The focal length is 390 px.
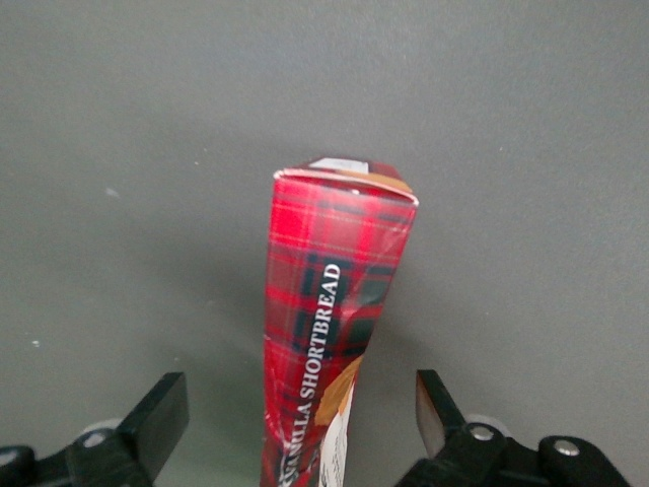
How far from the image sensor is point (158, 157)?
213mm

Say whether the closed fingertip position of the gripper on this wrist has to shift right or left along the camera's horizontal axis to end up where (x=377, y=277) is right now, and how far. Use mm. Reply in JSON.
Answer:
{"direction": "right", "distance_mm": 27}

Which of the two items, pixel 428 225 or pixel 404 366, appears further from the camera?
pixel 404 366

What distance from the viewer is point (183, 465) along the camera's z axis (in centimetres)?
26.4

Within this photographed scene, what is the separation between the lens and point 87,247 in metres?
0.23

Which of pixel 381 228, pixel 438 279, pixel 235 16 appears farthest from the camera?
pixel 438 279

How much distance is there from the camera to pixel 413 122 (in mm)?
201

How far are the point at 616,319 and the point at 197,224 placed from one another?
0.24 m

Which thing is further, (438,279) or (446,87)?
(438,279)

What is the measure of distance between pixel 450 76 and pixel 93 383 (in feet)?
0.91

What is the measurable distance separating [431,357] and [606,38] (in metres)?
0.18

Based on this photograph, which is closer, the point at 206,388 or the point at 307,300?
the point at 307,300

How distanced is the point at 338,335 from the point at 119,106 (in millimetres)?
178

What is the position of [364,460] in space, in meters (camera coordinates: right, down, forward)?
(0.024, 0.137, 0.253)

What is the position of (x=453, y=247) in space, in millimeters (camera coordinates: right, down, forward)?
(69, -1, 216)

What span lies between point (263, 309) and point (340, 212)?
0.14 metres

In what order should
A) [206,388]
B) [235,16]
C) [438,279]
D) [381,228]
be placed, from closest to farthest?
[381,228]
[235,16]
[438,279]
[206,388]

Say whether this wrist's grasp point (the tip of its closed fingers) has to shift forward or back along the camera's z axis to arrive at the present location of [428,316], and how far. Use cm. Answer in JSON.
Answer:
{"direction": "forward", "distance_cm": 6.3}

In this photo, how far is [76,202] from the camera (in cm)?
22.2

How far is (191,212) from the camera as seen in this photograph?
220 millimetres

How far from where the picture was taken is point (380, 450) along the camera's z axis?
0.826ft

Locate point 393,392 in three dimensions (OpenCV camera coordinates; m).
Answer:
(0.041, 0.088, 0.241)

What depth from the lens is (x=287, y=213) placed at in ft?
0.36

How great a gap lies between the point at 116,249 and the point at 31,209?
2.05 inches

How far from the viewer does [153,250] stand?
22.6cm

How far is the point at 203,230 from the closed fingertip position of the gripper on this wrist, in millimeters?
103

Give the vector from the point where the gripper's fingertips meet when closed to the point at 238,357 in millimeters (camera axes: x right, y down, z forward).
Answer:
(-42, 14, 77)
